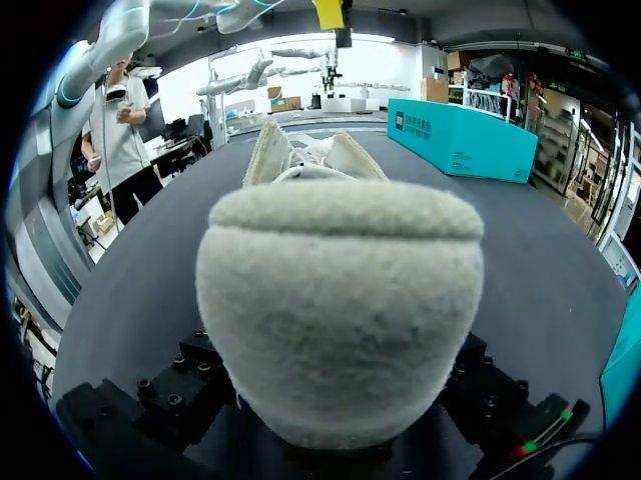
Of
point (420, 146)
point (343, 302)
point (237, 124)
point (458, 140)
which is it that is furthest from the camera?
point (237, 124)

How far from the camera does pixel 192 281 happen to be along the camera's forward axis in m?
0.166

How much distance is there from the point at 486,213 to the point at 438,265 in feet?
0.921

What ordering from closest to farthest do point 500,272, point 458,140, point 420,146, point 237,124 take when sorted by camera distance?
point 500,272, point 458,140, point 420,146, point 237,124

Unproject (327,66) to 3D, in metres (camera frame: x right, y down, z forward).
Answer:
(-0.055, -1.348, 1.145)

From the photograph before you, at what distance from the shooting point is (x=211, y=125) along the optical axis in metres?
1.576

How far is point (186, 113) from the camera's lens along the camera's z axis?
2982 millimetres

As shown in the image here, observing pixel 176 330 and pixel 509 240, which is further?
pixel 509 240

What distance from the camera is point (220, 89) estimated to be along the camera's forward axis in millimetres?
1204

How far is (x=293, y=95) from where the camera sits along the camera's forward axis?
11.021 ft

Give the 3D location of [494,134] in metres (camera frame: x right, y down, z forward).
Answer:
(0.317, -0.223, 0.283)

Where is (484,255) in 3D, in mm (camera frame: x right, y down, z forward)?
(155, 9, 178)

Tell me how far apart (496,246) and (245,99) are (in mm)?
4651

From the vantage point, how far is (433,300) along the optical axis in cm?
4.2

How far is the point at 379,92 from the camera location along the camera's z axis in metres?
3.251

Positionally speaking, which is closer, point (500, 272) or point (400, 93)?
point (500, 272)

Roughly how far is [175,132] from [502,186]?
16.851 feet

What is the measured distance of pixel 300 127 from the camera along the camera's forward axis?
3.361ft

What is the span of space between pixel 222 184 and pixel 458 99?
4.688m

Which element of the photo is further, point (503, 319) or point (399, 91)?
point (399, 91)

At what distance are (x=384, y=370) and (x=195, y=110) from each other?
16.629 ft

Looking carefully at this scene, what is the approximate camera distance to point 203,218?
25.5cm

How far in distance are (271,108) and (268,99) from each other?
21.5 centimetres
